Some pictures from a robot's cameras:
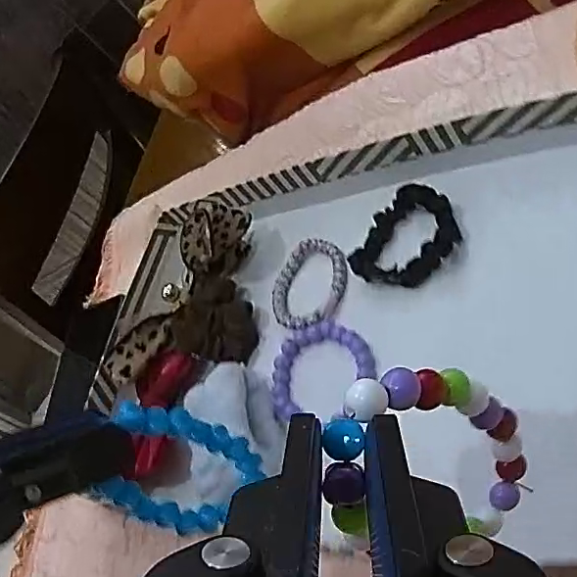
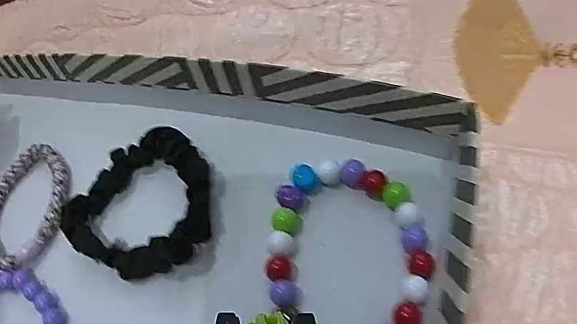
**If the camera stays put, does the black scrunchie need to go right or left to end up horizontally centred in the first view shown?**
Left

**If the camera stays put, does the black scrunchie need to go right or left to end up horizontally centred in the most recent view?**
Right

